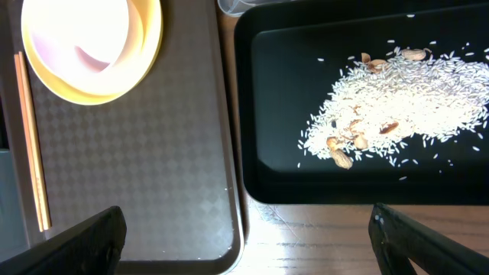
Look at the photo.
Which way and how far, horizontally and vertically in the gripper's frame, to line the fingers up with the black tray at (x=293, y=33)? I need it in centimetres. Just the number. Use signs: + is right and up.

5.2, 6.2

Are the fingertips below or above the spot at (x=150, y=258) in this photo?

above

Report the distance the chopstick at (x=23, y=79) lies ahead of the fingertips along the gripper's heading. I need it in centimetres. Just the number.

25.3

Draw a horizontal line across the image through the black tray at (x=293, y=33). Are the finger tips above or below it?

below

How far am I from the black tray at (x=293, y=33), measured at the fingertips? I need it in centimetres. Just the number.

22.5

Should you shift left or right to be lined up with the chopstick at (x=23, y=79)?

left

